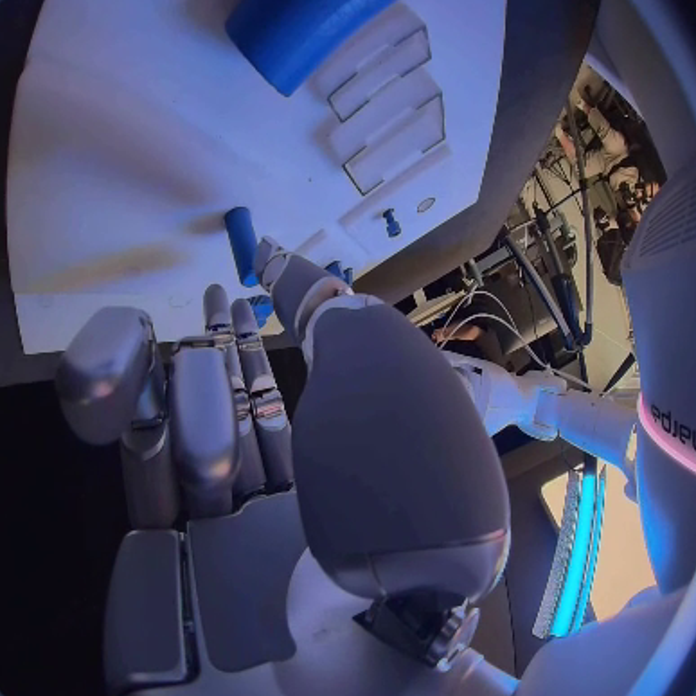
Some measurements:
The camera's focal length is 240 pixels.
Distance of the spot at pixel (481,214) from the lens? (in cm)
about 37.2 centimetres
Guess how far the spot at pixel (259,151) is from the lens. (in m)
about 0.108 metres
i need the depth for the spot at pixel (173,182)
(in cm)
about 8.9 centimetres
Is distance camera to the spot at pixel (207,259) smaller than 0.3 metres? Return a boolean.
true
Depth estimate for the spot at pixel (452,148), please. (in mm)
about 177 millimetres
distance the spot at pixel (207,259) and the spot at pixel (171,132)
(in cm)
about 9.0 centimetres
